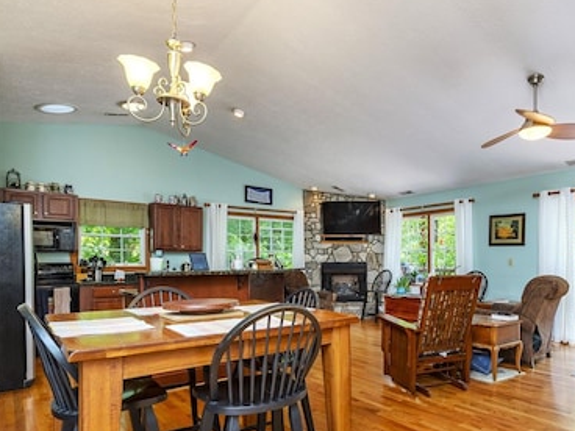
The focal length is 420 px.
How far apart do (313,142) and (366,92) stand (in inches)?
66.8

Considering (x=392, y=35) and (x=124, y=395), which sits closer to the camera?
(x=124, y=395)

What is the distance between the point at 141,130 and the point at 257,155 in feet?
5.32

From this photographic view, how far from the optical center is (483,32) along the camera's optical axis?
9.52 ft

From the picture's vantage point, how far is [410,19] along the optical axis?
9.93ft

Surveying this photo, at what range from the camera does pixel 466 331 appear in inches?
132

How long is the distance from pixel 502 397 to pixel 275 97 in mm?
3746

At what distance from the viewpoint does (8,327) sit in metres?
4.00

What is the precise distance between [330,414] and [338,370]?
8.8 inches

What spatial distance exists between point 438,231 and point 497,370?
3.76 metres

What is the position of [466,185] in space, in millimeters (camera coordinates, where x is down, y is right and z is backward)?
(-494, 2884, -6372)

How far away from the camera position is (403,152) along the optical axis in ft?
18.2

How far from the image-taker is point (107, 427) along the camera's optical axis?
57.8 inches

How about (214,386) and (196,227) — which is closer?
(214,386)

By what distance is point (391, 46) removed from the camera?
340cm

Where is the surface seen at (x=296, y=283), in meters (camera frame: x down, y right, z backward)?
(1.02, 0.17, -6.19)

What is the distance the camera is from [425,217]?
7.31 m

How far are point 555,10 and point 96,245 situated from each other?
595 centimetres

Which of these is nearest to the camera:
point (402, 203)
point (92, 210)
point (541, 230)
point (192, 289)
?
point (192, 289)

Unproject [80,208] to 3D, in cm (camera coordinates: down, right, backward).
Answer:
(-4, -261, -617)

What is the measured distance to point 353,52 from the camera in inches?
143

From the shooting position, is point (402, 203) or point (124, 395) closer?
point (124, 395)

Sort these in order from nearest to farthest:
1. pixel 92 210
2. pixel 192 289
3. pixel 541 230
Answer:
pixel 192 289
pixel 541 230
pixel 92 210
